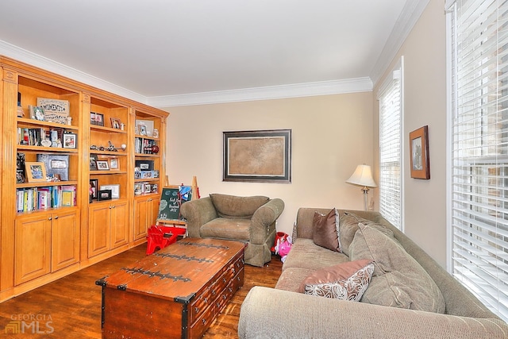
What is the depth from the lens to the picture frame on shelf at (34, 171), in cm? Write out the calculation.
Edge pixels: (25, 172), (46, 172)
True size across the line of sight ≈ 24.6 cm
Size in pixels = 46 - 25 = 21 px
Focal length ≈ 240 px
Distance = focal length * true size / size in pixels = 240 * 24.6 / 21 = 281.1 cm
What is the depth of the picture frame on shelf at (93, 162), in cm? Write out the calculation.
Edge pixels: (93, 154), (93, 170)
True size across the line of sight ≈ 24.7 cm
Size in pixels = 170 - 154 = 16 px
Distance = focal length * true size / size in pixels = 240 * 24.7 / 16 = 370.5 cm
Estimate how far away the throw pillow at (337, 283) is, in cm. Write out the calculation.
Edge pixels: (304, 279), (368, 285)
True size across the line of sight ≈ 34.3 cm
Size in pixels = sqrt((368 - 304)^2 + (285 - 279)^2) = 64 px
Distance = focal length * true size / size in pixels = 240 * 34.3 / 64 = 128.6 cm
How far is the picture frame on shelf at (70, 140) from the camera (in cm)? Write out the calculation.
Edge pixels: (69, 131), (69, 148)
True size across the line of sight ≈ 22.0 cm
Size in pixels = 148 - 131 = 17 px
Distance = focal length * true size / size in pixels = 240 * 22.0 / 17 = 310.6 cm
